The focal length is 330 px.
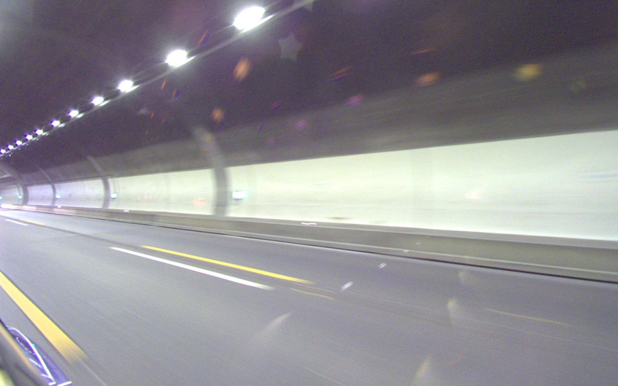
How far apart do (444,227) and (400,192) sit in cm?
210

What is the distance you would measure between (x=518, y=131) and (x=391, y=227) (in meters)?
5.32

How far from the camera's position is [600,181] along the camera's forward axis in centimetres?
944

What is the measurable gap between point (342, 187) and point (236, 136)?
659 cm

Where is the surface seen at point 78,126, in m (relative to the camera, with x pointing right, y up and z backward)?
(-17.54, 4.92, -24.76)

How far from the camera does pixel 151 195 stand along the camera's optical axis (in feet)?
88.4

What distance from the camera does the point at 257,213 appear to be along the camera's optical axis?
60.6ft

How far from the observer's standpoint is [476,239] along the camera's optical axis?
11.3 meters

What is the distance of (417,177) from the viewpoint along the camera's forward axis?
1271 centimetres

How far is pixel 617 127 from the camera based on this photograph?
8.95 metres

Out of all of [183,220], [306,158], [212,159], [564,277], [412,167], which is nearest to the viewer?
[564,277]

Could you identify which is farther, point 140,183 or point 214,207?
point 140,183

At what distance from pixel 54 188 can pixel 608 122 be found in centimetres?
5562

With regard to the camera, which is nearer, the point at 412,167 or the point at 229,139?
the point at 412,167

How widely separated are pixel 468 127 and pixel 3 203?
8882cm

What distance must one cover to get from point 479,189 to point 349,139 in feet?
17.0

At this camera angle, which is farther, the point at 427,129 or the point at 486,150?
the point at 427,129

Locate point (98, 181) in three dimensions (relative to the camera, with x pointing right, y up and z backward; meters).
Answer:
(-21.62, 1.18, -33.53)

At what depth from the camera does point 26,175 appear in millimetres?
48561

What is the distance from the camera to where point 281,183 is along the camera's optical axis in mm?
17310

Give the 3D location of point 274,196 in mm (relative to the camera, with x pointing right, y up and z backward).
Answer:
(-1866, -213, -17773)

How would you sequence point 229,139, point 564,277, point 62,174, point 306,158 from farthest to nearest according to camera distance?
point 62,174 > point 229,139 > point 306,158 > point 564,277

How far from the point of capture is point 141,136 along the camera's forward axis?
74.8 feet
